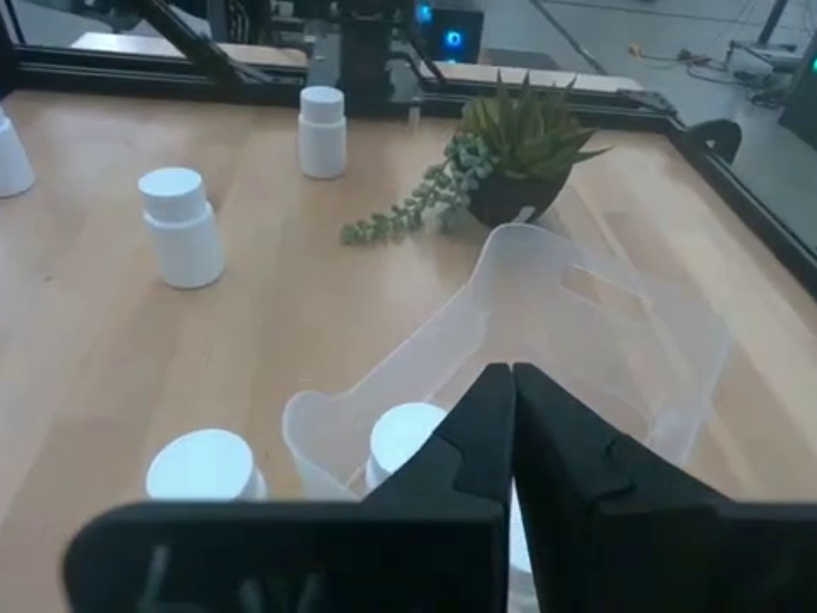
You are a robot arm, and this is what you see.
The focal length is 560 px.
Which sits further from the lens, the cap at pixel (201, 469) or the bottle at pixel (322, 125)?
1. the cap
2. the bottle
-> 2
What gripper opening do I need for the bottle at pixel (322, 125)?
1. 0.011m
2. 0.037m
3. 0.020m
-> 2
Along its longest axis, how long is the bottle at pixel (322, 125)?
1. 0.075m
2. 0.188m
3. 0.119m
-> 1
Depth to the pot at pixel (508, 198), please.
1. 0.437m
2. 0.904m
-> 1
